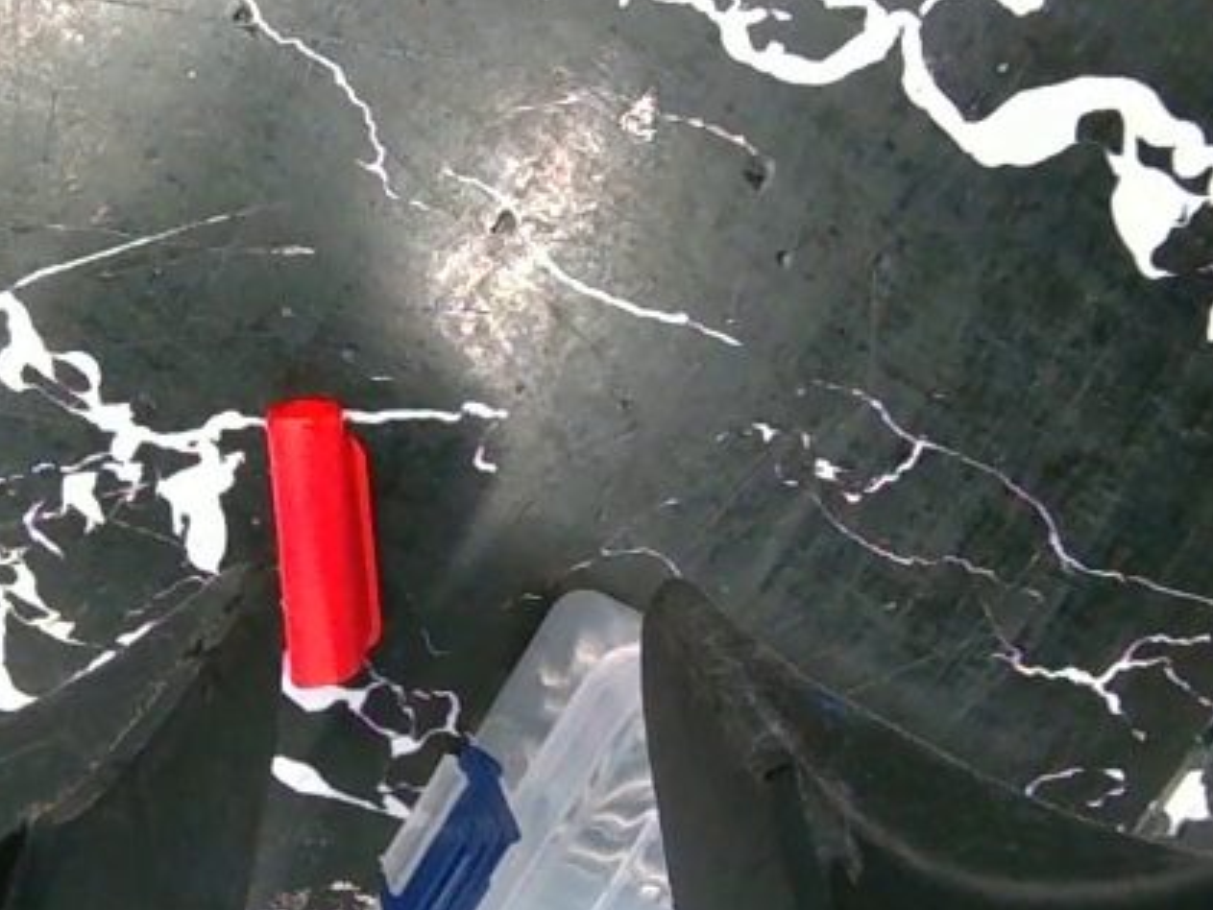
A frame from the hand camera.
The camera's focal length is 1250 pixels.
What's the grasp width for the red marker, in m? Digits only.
0.014
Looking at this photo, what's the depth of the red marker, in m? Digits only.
0.177
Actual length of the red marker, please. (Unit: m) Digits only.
0.043
